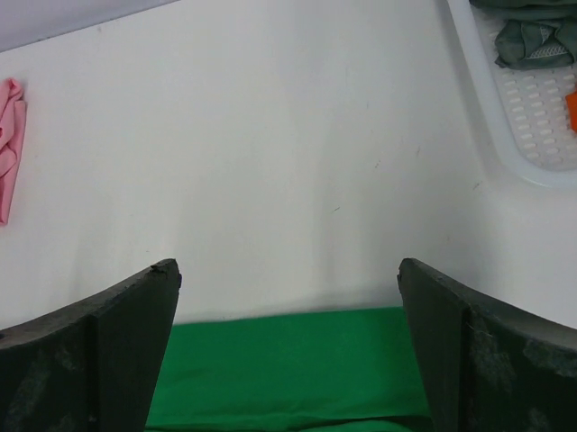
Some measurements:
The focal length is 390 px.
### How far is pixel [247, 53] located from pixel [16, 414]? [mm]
482 mm

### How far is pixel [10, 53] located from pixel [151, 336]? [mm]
740 mm

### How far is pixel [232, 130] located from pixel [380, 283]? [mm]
247 mm

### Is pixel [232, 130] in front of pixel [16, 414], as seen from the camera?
No

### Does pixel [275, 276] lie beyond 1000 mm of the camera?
No

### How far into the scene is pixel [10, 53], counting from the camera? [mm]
647 mm

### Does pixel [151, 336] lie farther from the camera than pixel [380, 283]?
No

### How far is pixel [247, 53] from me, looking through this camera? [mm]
485 mm

